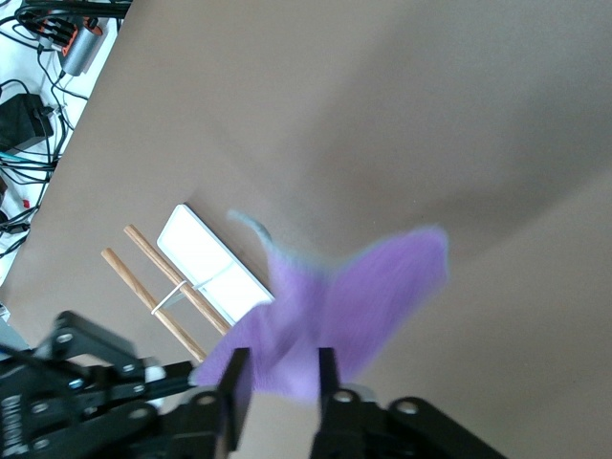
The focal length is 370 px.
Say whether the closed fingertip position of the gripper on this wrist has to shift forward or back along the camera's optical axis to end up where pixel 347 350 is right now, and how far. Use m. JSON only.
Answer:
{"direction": "forward", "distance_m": 0.031}

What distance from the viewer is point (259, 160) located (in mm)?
535

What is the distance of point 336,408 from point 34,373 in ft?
0.70

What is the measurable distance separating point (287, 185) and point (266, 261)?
0.13 m

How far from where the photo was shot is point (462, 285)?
46.0cm

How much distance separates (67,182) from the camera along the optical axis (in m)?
0.73

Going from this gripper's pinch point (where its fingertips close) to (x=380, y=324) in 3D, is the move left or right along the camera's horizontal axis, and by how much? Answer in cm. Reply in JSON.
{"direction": "right", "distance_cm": 5.0}

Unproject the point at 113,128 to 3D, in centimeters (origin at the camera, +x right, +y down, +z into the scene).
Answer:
(-34.1, -17.9, 64.1)

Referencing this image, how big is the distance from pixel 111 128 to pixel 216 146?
0.23 metres

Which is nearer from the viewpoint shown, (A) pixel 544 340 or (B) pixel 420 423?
(B) pixel 420 423

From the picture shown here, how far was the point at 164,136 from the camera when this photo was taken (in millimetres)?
597

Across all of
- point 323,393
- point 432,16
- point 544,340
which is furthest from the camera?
point 544,340

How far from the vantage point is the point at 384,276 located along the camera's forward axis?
0.725 feet

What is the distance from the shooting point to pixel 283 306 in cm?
21.3

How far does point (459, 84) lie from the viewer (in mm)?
403

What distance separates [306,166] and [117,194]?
15.49 inches

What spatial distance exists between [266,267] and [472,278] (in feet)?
0.98

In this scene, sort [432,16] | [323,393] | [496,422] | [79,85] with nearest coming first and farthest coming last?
[323,393], [432,16], [496,422], [79,85]

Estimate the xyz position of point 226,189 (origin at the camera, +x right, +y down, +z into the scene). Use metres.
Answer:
(-0.127, -0.064, 0.573)

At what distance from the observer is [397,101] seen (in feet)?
1.43

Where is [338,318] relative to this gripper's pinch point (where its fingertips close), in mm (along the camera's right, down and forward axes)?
(27, -11, 42)

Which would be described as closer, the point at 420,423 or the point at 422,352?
the point at 420,423

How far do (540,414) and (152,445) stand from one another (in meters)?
0.52

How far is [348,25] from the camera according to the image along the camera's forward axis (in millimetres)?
435

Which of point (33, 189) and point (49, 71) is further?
point (33, 189)

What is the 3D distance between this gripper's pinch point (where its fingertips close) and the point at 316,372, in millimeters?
30

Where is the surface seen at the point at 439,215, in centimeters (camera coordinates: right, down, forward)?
(15.9, -1.9, 44.9)
